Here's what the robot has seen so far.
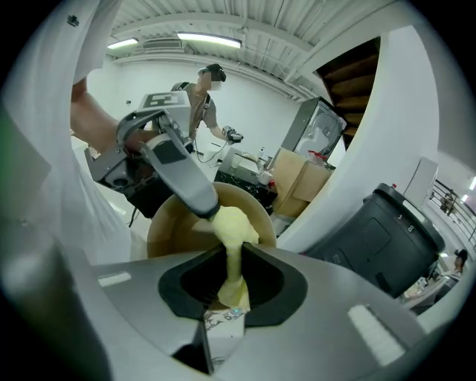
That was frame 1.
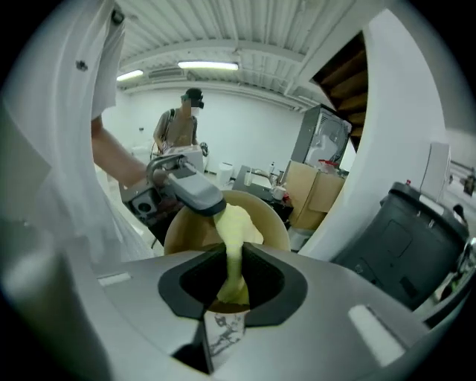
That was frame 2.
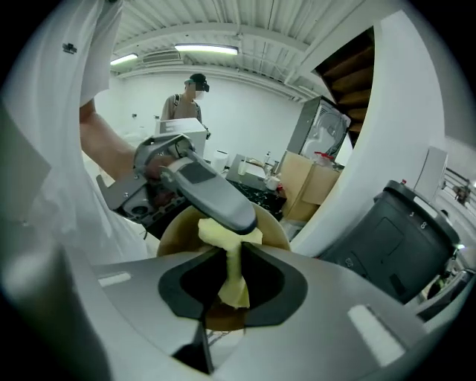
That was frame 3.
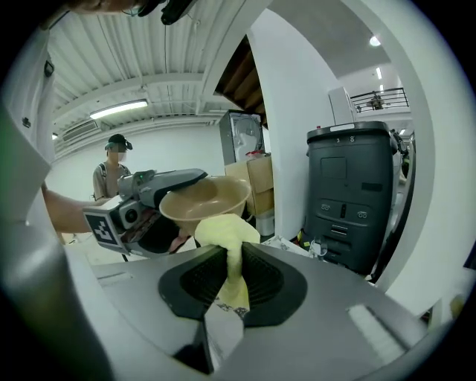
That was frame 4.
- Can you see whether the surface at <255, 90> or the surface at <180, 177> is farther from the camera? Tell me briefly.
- My answer is the surface at <255, 90>.
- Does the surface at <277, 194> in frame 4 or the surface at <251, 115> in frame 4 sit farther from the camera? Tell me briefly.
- The surface at <251, 115> in frame 4 is farther.
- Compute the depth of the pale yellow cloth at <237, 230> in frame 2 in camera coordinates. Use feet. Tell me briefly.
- It's roughly 0.3 feet from the lens.
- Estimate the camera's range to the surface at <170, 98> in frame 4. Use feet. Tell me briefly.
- Approximately 6.1 feet.
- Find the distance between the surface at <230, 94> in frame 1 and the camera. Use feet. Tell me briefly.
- Looks like 8.1 feet.
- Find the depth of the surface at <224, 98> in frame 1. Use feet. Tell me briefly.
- It's roughly 8.2 feet from the lens.
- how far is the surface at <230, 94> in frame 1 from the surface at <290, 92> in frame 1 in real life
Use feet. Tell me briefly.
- They're about 5.0 feet apart.
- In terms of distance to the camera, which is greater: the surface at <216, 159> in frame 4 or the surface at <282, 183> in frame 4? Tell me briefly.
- The surface at <216, 159> in frame 4 sits farther back.
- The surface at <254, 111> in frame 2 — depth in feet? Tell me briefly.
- Approximately 9.0 feet.
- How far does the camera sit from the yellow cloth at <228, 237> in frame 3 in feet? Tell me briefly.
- 0.3 feet from the camera.
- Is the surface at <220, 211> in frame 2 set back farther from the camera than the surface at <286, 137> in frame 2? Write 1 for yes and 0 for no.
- 0
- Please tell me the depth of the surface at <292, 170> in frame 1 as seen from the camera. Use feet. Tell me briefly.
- 2.6 feet.
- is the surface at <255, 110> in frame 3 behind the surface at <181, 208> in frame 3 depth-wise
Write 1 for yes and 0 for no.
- 1
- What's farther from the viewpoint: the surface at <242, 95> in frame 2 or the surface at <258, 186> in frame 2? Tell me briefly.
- Probably the surface at <242, 95> in frame 2.
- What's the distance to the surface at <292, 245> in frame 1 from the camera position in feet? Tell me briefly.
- Roughly 2.8 feet.
